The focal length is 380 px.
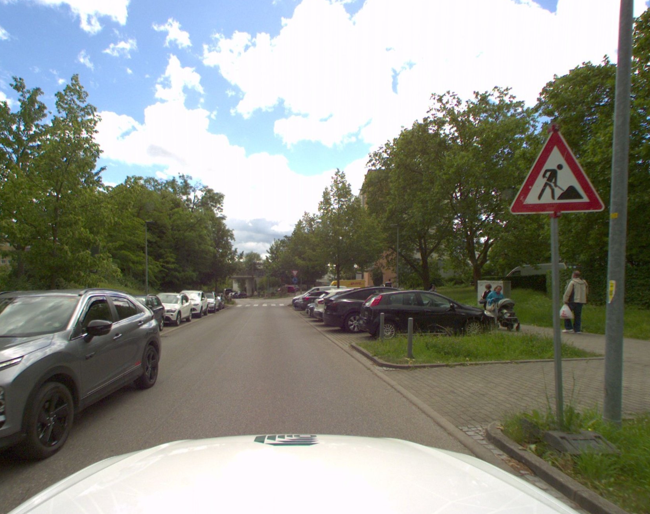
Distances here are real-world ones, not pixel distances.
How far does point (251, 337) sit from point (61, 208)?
714 cm

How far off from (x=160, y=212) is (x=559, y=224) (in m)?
31.8

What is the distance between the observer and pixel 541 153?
12.5 feet

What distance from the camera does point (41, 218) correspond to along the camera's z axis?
8.56 metres

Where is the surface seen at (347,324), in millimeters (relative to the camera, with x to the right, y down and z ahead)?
(707, 2353, 13470)

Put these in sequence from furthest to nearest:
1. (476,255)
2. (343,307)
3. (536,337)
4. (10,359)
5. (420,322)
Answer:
(476,255) > (343,307) > (420,322) > (536,337) > (10,359)

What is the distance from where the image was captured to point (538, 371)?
683 cm

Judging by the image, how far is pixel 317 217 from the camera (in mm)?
25453

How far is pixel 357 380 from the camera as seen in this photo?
644 centimetres

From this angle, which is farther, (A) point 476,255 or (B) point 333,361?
(A) point 476,255

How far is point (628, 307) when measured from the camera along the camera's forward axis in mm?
16014

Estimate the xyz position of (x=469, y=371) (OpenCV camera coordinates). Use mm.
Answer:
(2490, 1992, 6899)

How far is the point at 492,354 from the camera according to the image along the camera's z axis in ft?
27.2

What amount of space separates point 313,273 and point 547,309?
88.8ft

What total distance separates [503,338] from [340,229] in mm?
15003

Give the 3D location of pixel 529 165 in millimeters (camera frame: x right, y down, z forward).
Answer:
(1823, -806, 3803)

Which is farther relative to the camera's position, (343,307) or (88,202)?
(343,307)

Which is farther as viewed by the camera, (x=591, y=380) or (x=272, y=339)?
(x=272, y=339)

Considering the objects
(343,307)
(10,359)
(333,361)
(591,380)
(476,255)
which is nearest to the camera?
(10,359)

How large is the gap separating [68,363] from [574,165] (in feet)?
17.2

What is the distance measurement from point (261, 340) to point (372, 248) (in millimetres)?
13867

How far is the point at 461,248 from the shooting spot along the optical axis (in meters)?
42.6

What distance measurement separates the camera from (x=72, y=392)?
3650 millimetres
